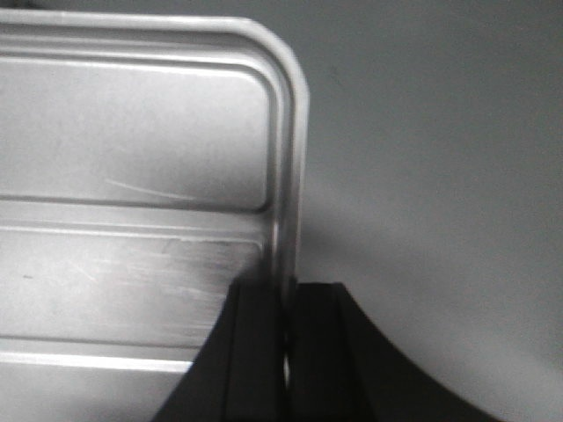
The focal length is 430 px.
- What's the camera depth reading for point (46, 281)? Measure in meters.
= 0.125
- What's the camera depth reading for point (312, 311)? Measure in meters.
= 0.099
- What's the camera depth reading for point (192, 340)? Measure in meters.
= 0.129
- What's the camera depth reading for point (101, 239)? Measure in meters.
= 0.121
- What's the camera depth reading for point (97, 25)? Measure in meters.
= 0.097
